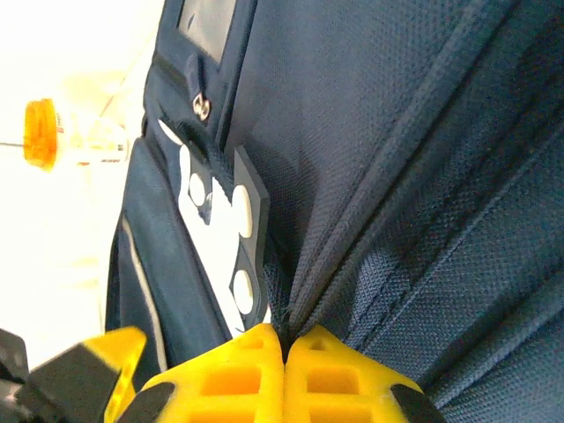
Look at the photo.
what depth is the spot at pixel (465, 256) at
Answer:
3.0 in
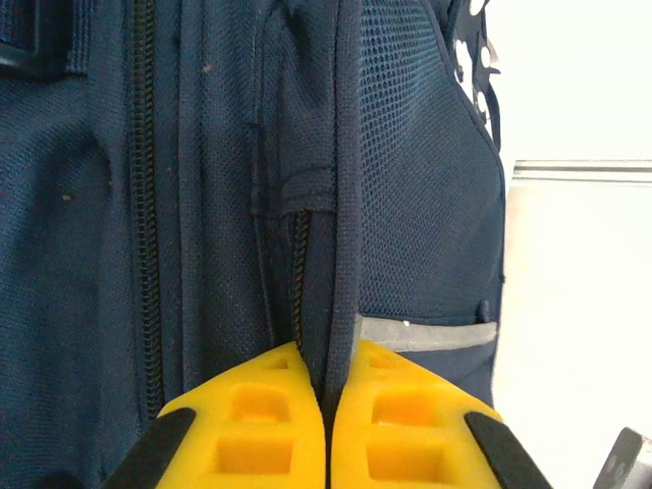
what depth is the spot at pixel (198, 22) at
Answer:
3.6 in
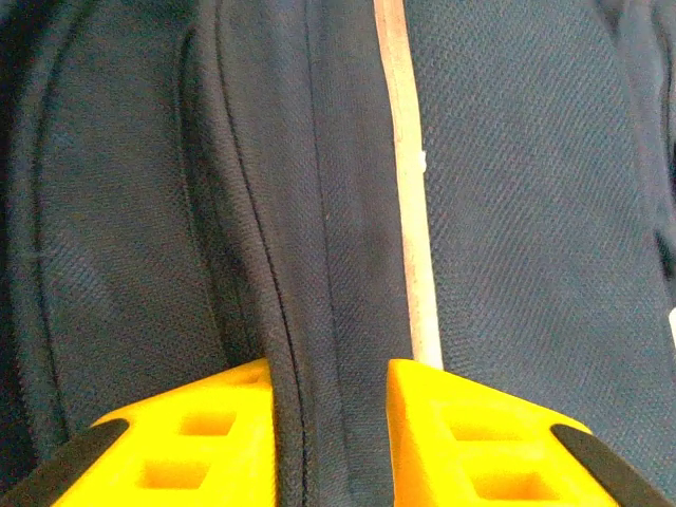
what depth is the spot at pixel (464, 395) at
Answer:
2.8 in
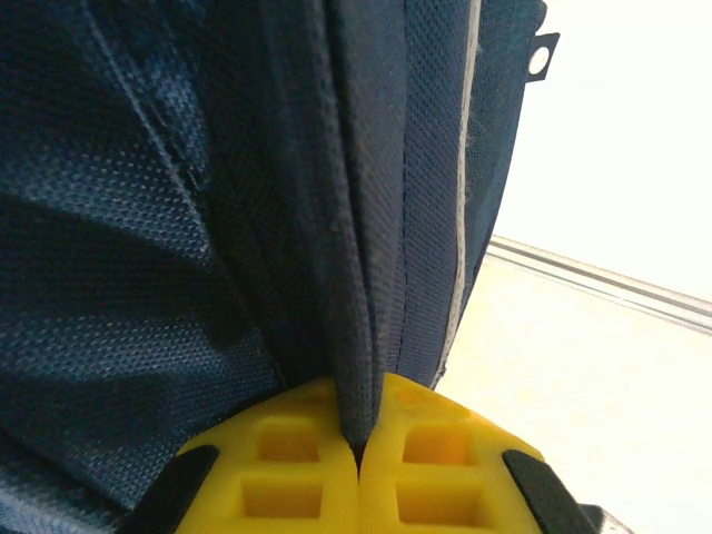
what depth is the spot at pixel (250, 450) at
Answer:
2.5 in
